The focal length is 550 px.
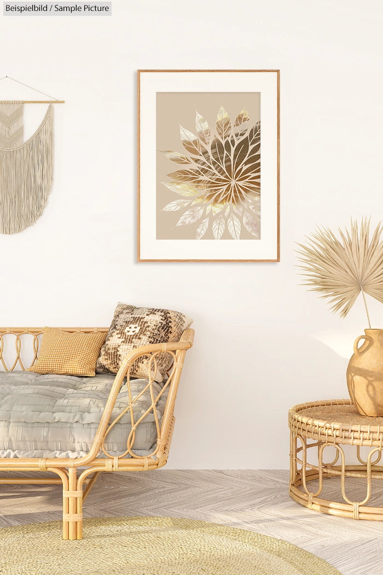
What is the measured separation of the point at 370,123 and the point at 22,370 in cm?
229

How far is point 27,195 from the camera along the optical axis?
295cm

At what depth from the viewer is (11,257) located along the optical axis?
297cm

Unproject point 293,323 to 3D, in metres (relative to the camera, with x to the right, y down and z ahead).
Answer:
(0.55, 0.19, 2.95)

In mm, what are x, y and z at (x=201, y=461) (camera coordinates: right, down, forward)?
(51, 933, 2936)

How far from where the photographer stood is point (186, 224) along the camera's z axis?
2938 millimetres

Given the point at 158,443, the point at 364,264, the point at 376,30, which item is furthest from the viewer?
the point at 376,30

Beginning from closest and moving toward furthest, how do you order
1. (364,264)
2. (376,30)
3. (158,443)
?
(158,443) → (364,264) → (376,30)

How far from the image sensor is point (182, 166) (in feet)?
9.63

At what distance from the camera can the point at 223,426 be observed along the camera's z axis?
9.66ft

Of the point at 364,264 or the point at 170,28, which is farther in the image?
the point at 170,28

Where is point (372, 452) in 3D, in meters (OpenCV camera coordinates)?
(0.73, 0.66, 2.19)

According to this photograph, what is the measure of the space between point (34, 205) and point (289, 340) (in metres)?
1.55

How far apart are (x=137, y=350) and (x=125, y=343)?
65 cm

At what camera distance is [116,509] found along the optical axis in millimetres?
2338

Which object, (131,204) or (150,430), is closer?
(150,430)

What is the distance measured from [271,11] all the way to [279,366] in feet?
6.25

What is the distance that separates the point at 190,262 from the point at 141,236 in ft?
0.96

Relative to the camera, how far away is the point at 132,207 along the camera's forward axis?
296cm

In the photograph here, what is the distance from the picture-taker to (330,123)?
2.94 metres

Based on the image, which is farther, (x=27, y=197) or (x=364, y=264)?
(x=27, y=197)

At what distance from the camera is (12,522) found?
2.19m

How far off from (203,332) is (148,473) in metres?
0.78
